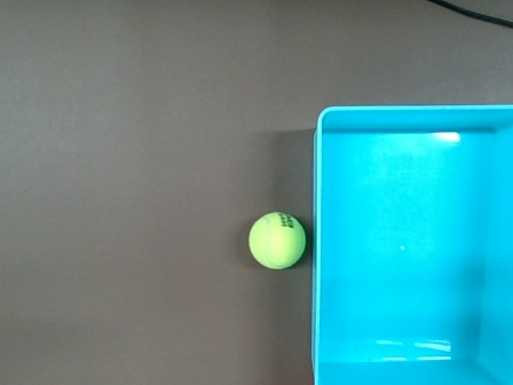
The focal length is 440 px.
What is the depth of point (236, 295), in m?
0.562
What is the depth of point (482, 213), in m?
0.546
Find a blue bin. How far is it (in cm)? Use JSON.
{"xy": [435, 194], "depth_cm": 54.2}
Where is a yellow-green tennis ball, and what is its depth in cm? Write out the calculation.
Pixel: (277, 240)
Edge pixels: (249, 240), (305, 240)
Size in pixels = 305 - 249 = 56 px
Physical size: about 6.4 cm
Depth = focal length * physical size / size in pixels = 440 * 6.4 / 56 = 50.3 cm
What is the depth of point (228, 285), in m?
0.561
